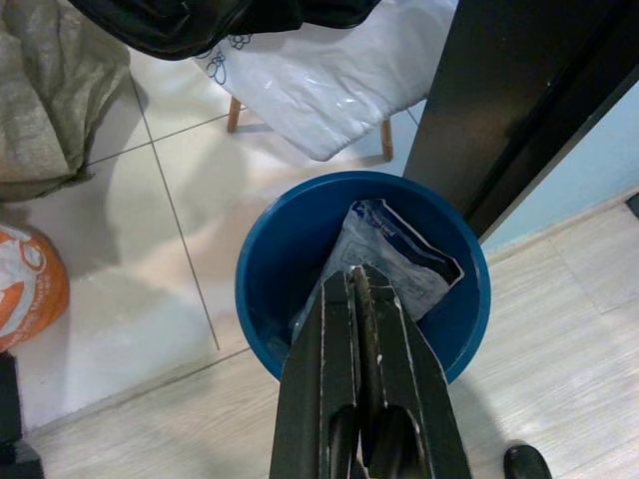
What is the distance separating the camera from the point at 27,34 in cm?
70.3

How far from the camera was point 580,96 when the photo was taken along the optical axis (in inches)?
13.27

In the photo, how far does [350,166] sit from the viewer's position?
0.882 metres

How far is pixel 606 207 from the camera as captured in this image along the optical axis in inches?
32.59

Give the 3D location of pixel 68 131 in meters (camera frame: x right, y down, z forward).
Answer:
(-0.499, -0.212, 0.793)

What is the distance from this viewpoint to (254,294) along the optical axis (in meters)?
0.504

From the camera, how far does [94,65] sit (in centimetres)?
84.4

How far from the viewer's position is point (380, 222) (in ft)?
1.861

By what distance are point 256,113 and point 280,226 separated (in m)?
0.203

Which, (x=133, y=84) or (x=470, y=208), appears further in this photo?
(x=133, y=84)

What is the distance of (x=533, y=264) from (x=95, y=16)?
2.643ft

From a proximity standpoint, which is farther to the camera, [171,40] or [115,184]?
[115,184]

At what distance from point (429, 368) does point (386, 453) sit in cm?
1.6

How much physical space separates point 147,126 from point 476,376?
879 millimetres

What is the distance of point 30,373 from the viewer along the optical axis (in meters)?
0.737

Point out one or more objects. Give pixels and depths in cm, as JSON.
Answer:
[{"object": "crumpled grey-and-white plastic packet", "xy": [394, 253], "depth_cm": 58.2}, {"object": "white plastic-covered stool", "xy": [310, 86], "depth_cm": 60.5}]

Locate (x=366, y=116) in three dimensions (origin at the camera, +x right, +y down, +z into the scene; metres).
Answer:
(0.069, -0.193, 0.635)

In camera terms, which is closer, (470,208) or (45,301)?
(470,208)
